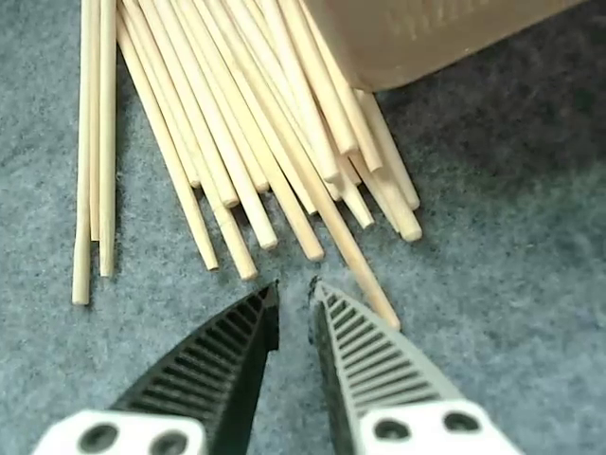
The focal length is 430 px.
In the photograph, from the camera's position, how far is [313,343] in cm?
13.5

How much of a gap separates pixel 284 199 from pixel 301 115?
0.088ft

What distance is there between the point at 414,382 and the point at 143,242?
10.5 centimetres

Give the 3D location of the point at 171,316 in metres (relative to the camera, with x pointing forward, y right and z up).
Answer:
(0.148, -0.042, -0.032)

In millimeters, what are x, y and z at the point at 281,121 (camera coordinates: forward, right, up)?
(138, -4, 33)

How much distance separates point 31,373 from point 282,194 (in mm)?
117

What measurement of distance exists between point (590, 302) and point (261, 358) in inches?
3.56

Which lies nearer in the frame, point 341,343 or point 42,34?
point 341,343

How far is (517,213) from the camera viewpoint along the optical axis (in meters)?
0.125

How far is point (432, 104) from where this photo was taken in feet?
0.438

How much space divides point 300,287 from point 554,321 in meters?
0.073

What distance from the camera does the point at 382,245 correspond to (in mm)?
134

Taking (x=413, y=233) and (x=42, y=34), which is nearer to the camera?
(x=413, y=233)

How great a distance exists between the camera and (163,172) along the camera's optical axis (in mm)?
152

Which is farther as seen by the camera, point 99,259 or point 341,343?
point 99,259

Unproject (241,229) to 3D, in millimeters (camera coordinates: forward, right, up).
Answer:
(147, -18, -2)

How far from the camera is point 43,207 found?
16.6 centimetres

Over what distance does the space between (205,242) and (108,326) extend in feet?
0.158

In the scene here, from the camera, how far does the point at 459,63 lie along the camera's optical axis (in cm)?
13.2

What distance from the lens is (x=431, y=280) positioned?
5.08 inches

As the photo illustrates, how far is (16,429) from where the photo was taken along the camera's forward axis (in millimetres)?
161
